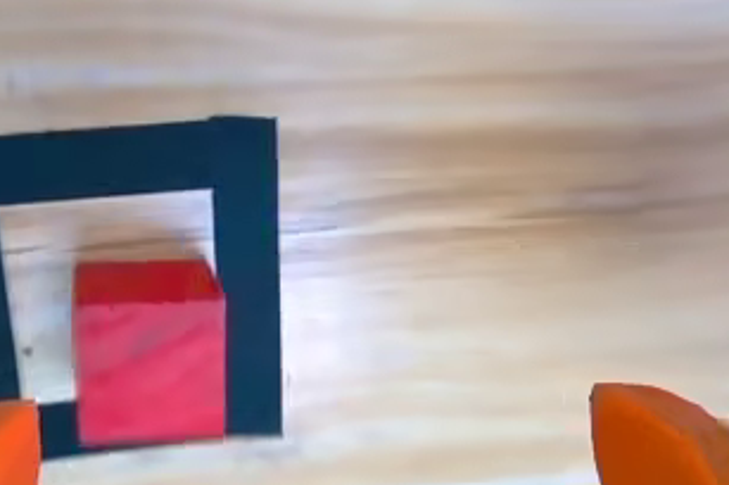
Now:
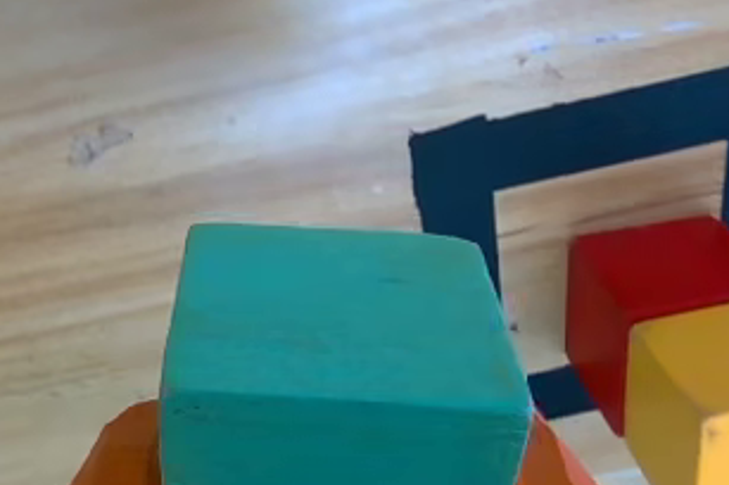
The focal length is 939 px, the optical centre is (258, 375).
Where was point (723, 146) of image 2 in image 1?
[208, 194]
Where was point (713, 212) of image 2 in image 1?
[207, 258]
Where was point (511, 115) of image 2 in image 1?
[8, 133]
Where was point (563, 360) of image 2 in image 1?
[72, 392]
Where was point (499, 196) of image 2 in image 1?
[1, 211]
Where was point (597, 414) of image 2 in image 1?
[121, 456]
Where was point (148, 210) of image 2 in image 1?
out of view
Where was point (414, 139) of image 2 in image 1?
out of view
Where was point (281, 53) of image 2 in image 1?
out of view
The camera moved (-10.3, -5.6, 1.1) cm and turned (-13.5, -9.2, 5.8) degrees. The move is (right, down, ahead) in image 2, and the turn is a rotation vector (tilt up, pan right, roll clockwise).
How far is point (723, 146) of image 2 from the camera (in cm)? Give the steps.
Same point in image 1: (208, 194)
Lens distortion: small
Without the rotation = (208, 194) rotated by (13.5, 9.2, -5.8) degrees = (330, -53)
Shift in x = 330 - 723 = -393 px
Pixels from centre = 330 - 258 = 72 px
Depth = (focal length * move right - pixels from centre * move ahead) / shift = (939 * (-10.3) - 72 * 1.1) / (-393) = (-9671.7 - 79.2) / (-393) = -9750.9 / (-393) = 24.8 cm
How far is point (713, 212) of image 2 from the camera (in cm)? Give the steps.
Same point in image 1: (207, 258)
Lens distortion: small
Without the rotation = (207, 258) rotated by (13.5, 9.2, -5.8) degrees = (336, 20)
Shift in x = 336 - 713 = -377 px
Pixels from centre = 336 - 258 = 78 px
Depth = (focal length * move right - pixels from centre * move ahead) / shift = (939 * (-10.3) - 78 * 1.1) / (-377) = (-9671.7 - 85.8) / (-377) = -9757.5 / (-377) = 25.9 cm
